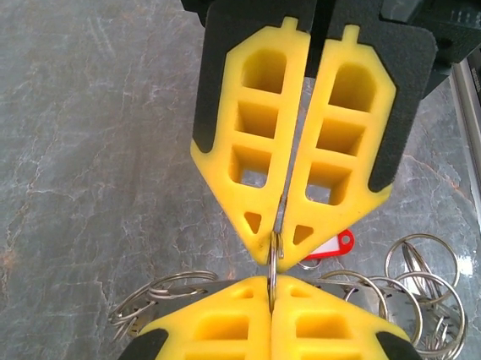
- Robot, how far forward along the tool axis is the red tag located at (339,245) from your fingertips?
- Roughly 13.1 cm
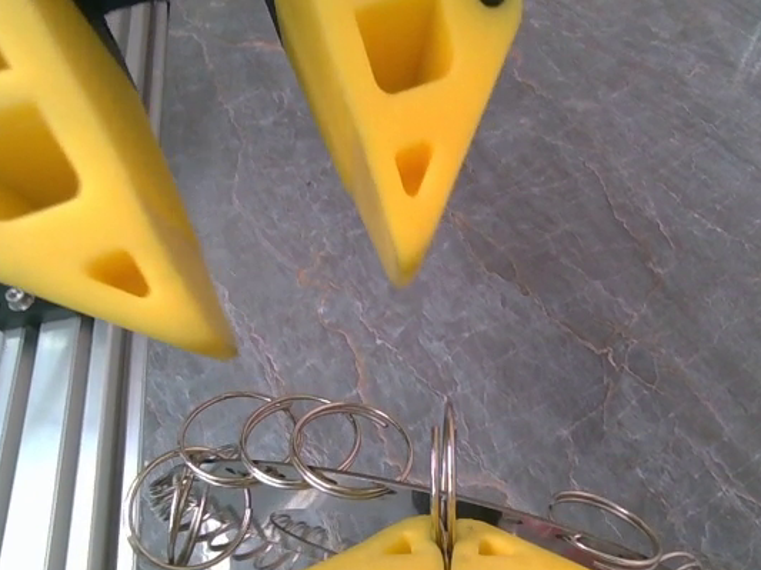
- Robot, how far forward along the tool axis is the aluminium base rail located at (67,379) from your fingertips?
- Roughly 18.8 cm
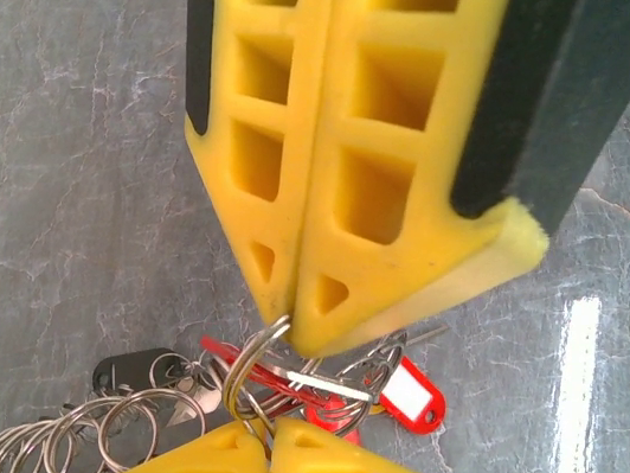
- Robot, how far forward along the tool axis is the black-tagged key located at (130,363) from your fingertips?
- Roughly 12.1 cm
